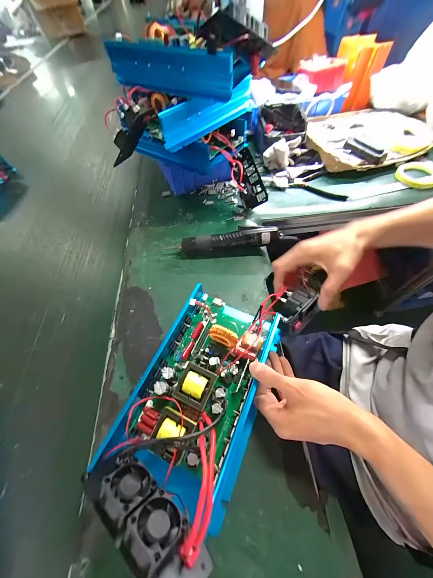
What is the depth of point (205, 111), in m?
0.417
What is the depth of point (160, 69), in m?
0.360
